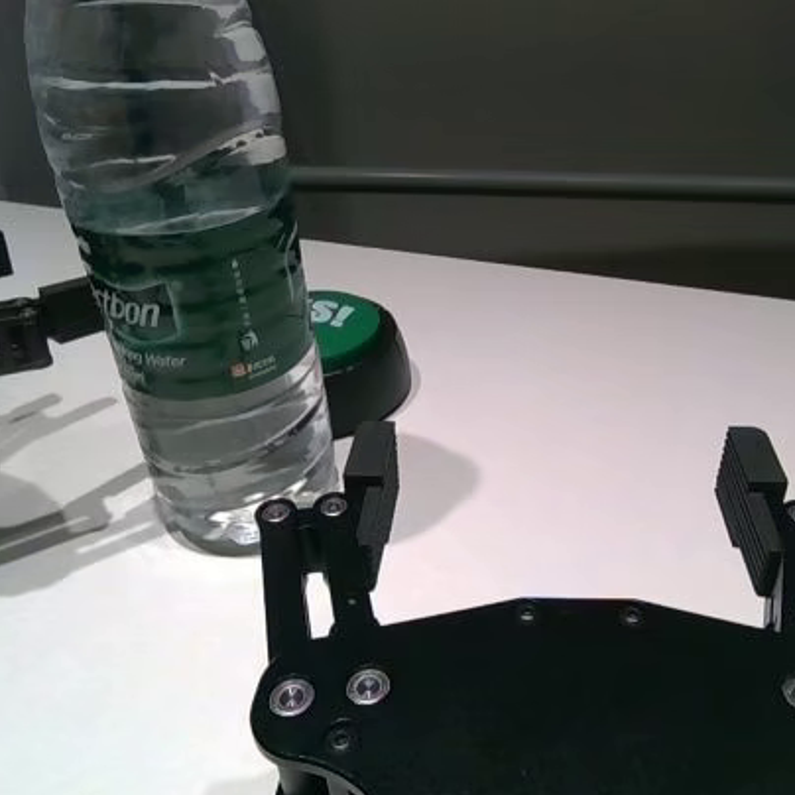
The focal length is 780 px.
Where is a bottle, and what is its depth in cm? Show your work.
Location: (146, 61)
Endpoints: (74, 226), (290, 181)
Size in pixels = √((290 − 74)² + (226 − 181)²) = 221 px
Real size ≈ 6.0 cm
Distance = focal length × real size / size in pixels = 780 × 6.0 / 221 = 21.2 cm
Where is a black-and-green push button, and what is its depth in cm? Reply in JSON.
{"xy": [357, 331], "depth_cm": 34.1}
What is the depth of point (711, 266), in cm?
100.3
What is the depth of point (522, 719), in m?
0.099
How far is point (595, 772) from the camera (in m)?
0.094
